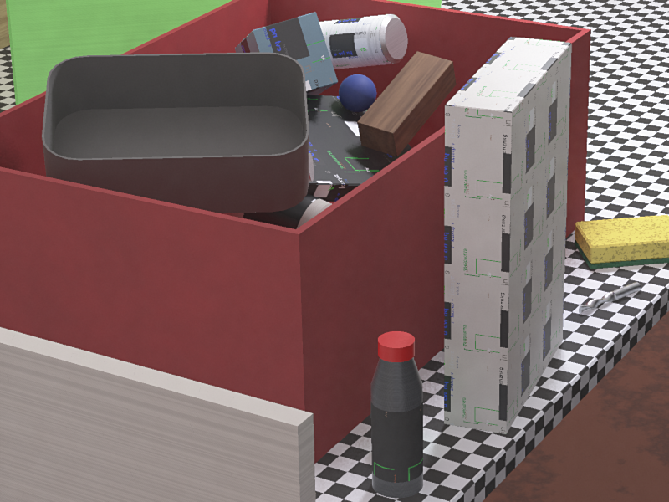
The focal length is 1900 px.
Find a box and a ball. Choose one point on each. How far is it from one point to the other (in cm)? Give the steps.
Box: pixel (505, 231), depth ≈ 158.4 cm
Ball: pixel (357, 93), depth ≈ 197.2 cm
Gap in the image plane ≈ 18.9 cm
Depth gap = 197.2 - 158.4 = 38.8 cm
Total distance = √(gap in the image plane² + depth gap²) = √(18.9² + 38.8²) = 43.2 cm
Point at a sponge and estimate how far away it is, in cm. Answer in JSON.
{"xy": [623, 241], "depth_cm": 197.0}
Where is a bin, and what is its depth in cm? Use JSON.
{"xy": [181, 125], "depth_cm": 182.5}
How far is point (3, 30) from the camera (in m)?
2.688
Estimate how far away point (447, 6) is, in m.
2.830
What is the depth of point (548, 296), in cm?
174.6
